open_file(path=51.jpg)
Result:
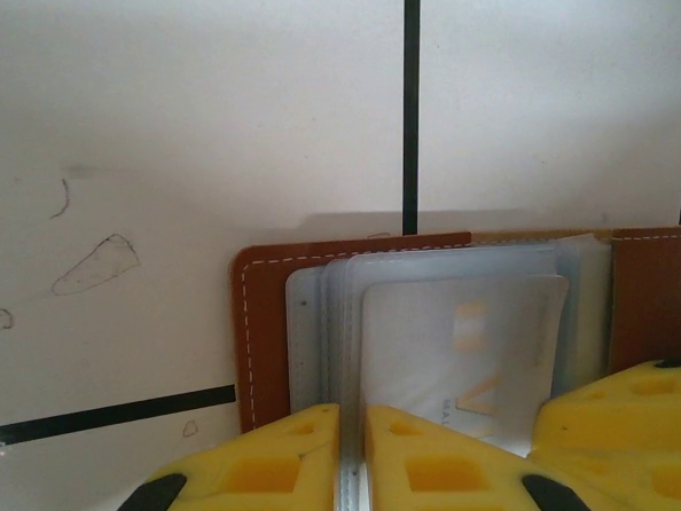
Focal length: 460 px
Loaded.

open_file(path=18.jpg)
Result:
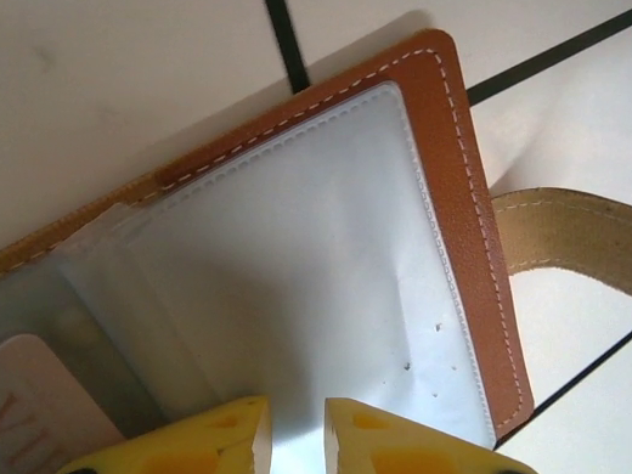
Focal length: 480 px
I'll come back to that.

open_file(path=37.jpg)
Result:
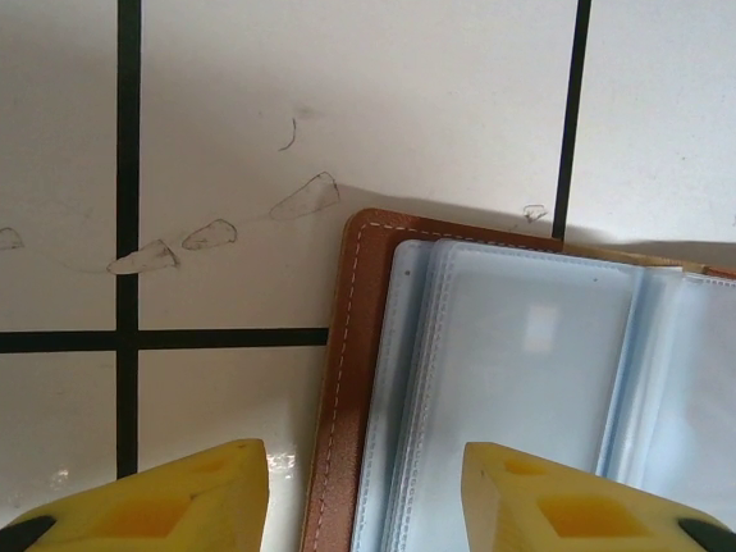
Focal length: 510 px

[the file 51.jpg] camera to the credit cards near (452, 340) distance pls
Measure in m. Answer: 0.100 meters.
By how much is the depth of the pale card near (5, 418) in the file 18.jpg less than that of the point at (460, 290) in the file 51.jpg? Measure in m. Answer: 0.038 meters.
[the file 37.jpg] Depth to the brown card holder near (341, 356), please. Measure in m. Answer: 0.106 meters.
